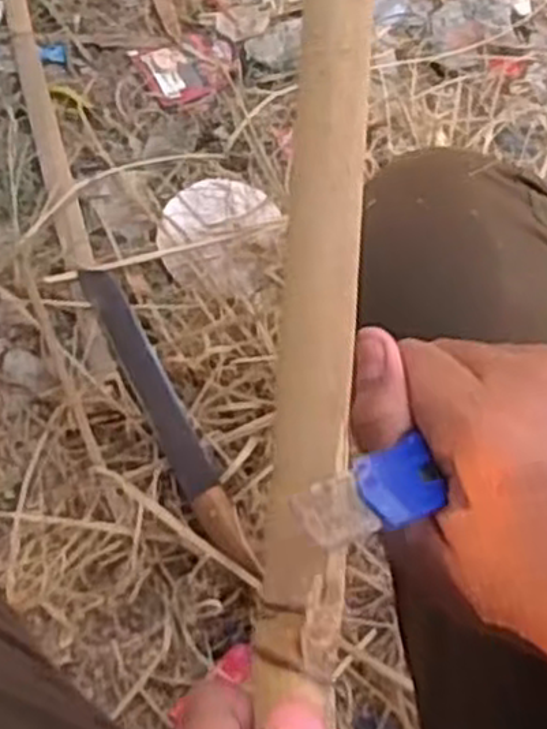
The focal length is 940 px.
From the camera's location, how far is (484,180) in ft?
1.364

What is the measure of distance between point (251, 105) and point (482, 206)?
0.603 m

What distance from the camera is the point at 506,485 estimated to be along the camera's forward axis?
287 mm

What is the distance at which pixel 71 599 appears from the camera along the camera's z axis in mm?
789

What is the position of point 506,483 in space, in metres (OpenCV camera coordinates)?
(0.068, 0.033, 0.287)

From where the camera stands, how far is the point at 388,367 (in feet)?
1.034

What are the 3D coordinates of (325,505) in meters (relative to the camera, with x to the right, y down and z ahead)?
(0.015, 0.037, 0.273)

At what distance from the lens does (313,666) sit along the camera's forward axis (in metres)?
0.283

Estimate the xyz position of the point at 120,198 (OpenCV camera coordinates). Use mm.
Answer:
(-150, -165, 917)

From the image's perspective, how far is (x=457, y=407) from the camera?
0.297 metres

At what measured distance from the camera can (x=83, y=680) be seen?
2.553 ft

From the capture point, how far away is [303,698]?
0.926ft

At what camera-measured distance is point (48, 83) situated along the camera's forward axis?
0.969 m
